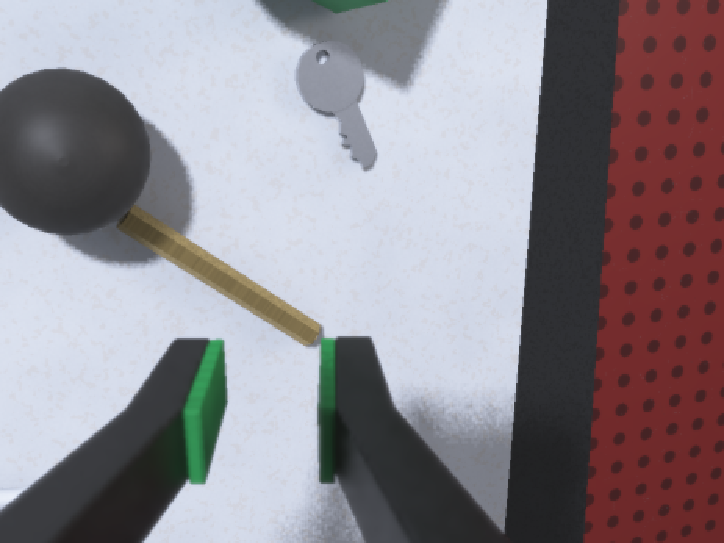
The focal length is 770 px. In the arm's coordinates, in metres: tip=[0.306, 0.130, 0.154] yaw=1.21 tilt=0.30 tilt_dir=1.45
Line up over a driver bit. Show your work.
Driver bit: pixel (218, 274)
Where the gripper would land: (190, 233)
Gap right in the picture ≈ 0.006 m
Gap up in the picture ≈ -0.011 m
Picture right, in the arm's axes = (cos(yaw), sin(yaw)) = (cos(1.21), sin(1.21)) = (0.353, 0.936)
Picture up, in the arm's axes = (-sin(yaw), cos(yaw)) = (-0.936, 0.353)
Move = gap right · picture right + gap up · picture up = 0.006 · (0.353, 0.936) + (-0.011) · (-0.936, 0.353) = (0.012, 0.002) m
New position = tip + move = (0.306, 0.130) + (0.012, 0.002) = (0.318, 0.132) m
Distance to move = √(0.012² + 0.002²) = 0.012 m
Lined up to begin with (within 0.02 m)? 0.012 < 0.02, so yes
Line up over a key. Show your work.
Key: pixel (336, 93)
Where the gripper would land: (190, 233)
Gap right in the picture ≈ 0.043 m
Gap up in the picture ≈ 0.039 m
Picture right, in the arm's axes = (cos(yaw), sin(yaw)) = (cos(1.21), sin(1.21)) = (0.353, 0.936)
Picture up, in the arm's axes = (-sin(yaw), cos(yaw)) = (-0.936, 0.353)
Move = gap right · picture right + gap up · picture up = 0.043 · (0.353, 0.936) + 0.039 · (-0.936, 0.353) = (-0.021, 0.054) m
New position = tip + move = (0.306, 0.130) + (-0.021, 0.054) = (0.285, 0.184) m
Distance to move = √((-0.021)² + 0.054²) = 0.058 m
Lined up to begin with (within 0.02 m)? 0.058 ≥ 0.02, so no
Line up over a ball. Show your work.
Ball: pixel (63, 151)
Where the gripper would land: (190, 233)
Gap right in the picture ≈ -0.030 m
Gap up in the picture ≈ 0.028 m
Picture right, in the arm's axes = (cos(yaw), sin(yaw)) = (cos(1.21), sin(1.21)) = (0.353, 0.936)
Picture up, in the arm's axes = (-sin(yaw), cos(yaw)) = (-0.936, 0.353)
Move = gap right · picture right + gap up · picture up = -0.030 · (0.353, 0.936) + 0.028 · (-0.936, 0.353) = (-0.037, -0.018) m
New position = tip + move = (0.306, 0.130) + (-0.037, -0.018) = (0.269, 0.112) m
Distance to move = √((-0.037)² + (-0.018)²) = 0.041 m
Lined up to begin with (within 0.02 m)? 0.041 ≥ 0.02, so no
